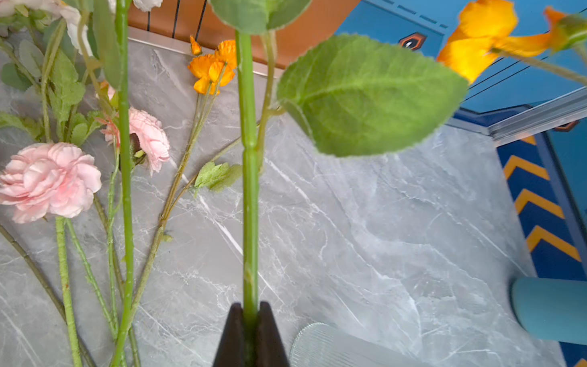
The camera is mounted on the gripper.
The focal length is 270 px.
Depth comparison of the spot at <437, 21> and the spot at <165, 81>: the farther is the spot at <437, 21>.
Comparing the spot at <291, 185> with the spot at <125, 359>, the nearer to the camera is the spot at <125, 359>.
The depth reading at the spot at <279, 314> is 35.8 centimeters.
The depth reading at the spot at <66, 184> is 21.1 centimeters.
